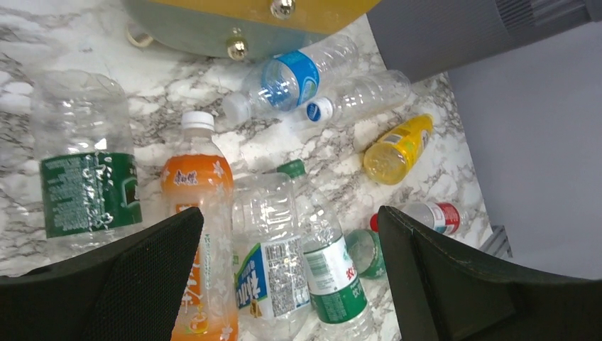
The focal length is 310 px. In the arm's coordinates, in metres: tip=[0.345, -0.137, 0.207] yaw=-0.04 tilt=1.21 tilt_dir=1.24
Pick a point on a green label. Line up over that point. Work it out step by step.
Green label: at (91, 199)
Spot straight below the gripper: (171, 230)
Gap right in the image ≈ -0.073 m
Gap up in the image ≈ 0.016 m
Image right, in the arm's axes = (cos(yaw), sin(yaw)) = (cos(-0.04), sin(-0.04)) = (0.999, -0.040)
Image up, in the arm's axes = (-sin(yaw), cos(yaw)) = (0.040, 0.999)
Move = gap right × image right + gap up × image up = -0.073 × (0.999, -0.040) + 0.016 × (0.040, 0.999) = (-0.072, 0.019) m
New position = tip + move = (0.345, -0.137) + (-0.072, 0.019) = (0.273, -0.118) m
Distance to move = √((-0.072)² + 0.019²) = 0.074 m
Lined up before the move (within 0.02 m)? 0.074 ≥ 0.02, so no
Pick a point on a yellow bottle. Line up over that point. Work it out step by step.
Yellow bottle: at (392, 155)
Spot straight below the gripper: (171, 230)
Gap right in the image ≈ 0.284 m
Gap up in the image ≈ 0.116 m
Image right, in the arm's axes = (cos(yaw), sin(yaw)) = (cos(-0.04), sin(-0.04)) = (0.999, -0.040)
Image up, in the arm's axes = (-sin(yaw), cos(yaw)) = (0.040, 0.999)
Move = gap right × image right + gap up × image up = 0.284 × (0.999, -0.040) + 0.116 × (0.040, 0.999) = (0.288, 0.105) m
New position = tip + move = (0.345, -0.137) + (0.288, 0.105) = (0.633, -0.032) m
Distance to move = √(0.288² + 0.105²) = 0.307 m
Lined up before the move (within 0.02 m)? 0.307 ≥ 0.02, so no
